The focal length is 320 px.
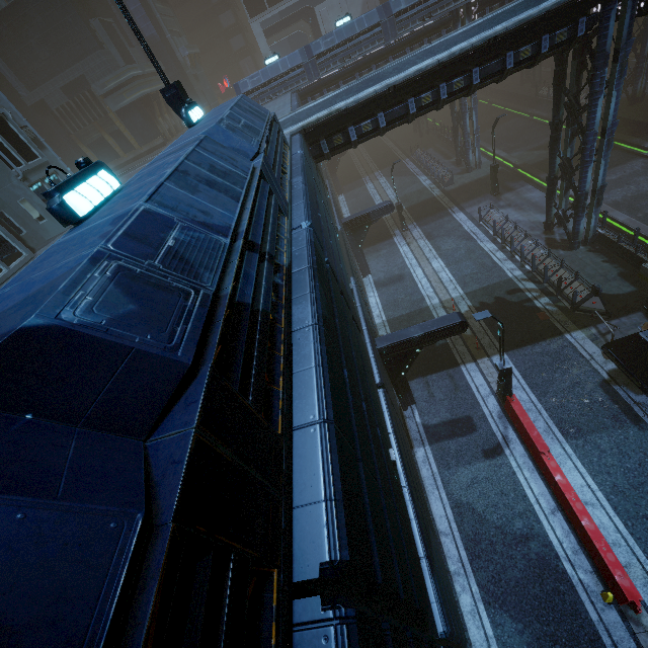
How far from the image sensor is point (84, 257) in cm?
248

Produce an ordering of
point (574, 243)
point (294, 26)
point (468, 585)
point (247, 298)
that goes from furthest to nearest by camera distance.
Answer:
point (294, 26) → point (574, 243) → point (468, 585) → point (247, 298)

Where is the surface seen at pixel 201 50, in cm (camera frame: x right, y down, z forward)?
(-2037, -4573, 5409)

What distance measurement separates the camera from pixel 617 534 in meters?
10.4

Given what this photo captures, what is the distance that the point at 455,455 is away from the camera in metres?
13.9

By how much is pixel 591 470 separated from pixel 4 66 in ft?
166

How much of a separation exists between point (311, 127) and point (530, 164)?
25.8 metres

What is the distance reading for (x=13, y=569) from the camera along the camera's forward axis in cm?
122

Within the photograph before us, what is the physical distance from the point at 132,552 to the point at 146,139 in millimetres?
41755

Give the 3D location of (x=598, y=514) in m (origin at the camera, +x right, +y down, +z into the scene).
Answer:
(9.23, 6.41, 10.88)

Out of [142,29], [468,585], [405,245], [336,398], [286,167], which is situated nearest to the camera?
[336,398]

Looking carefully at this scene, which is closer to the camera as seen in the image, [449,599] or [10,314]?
[10,314]

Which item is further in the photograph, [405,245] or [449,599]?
[405,245]

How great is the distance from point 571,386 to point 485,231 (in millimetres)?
13514

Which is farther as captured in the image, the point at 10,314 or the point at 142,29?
the point at 142,29

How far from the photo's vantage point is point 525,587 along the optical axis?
10336mm

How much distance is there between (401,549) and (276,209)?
590 centimetres

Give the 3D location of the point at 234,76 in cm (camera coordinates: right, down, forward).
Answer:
(-1537, -4245, 5556)

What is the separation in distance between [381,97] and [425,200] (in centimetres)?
1824

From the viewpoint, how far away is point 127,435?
6.48ft

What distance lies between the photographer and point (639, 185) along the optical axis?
22.5 meters

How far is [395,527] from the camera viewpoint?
4.48m

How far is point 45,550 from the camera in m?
1.30
